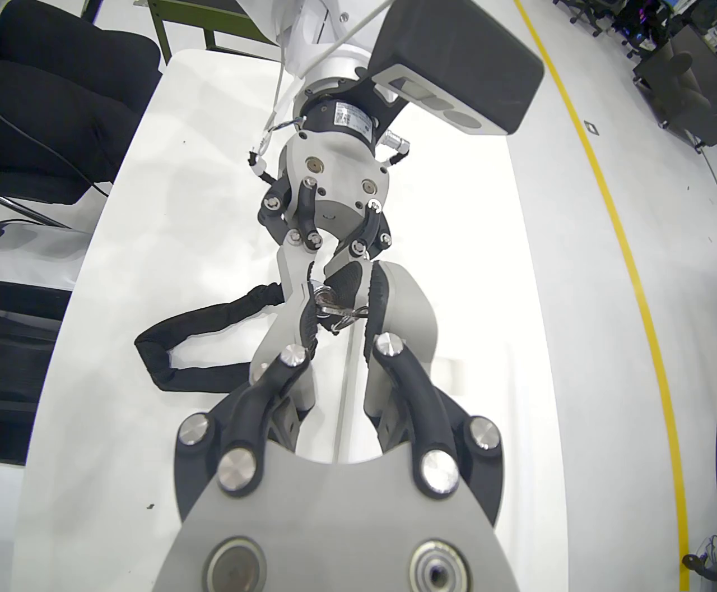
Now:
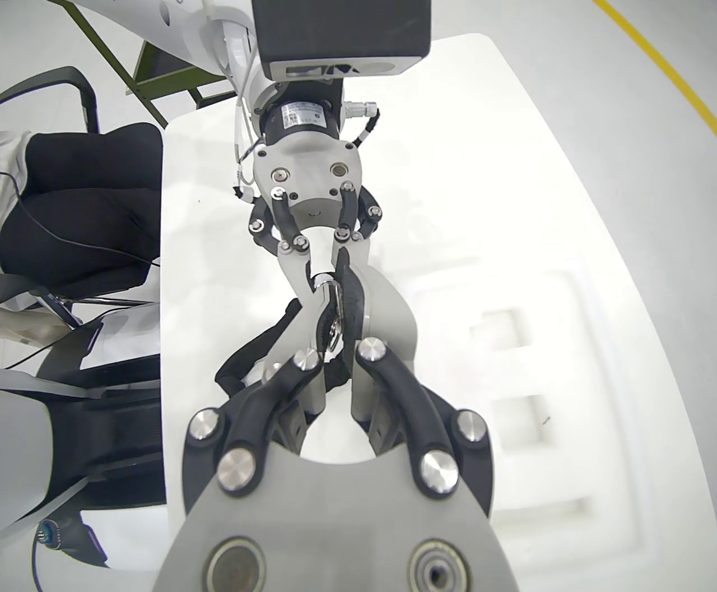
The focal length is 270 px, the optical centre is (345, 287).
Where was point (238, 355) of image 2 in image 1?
[171, 322]
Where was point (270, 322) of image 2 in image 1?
[223, 298]
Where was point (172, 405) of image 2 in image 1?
[68, 356]
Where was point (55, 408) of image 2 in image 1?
out of view
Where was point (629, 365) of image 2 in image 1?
[530, 437]
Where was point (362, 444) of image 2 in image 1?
hidden
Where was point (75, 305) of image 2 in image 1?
out of view
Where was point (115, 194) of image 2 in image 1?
[85, 95]
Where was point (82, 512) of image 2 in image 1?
out of view
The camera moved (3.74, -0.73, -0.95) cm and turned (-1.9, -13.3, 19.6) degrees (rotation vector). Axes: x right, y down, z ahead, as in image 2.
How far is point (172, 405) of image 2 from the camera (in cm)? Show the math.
Same point in image 1: (68, 356)
Lens distortion: too large to triangulate
Estimated depth ~ 34.0 cm
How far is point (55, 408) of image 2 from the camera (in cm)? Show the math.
Same point in image 1: out of view, so can't triangulate
Estimated depth ~ 54.9 cm
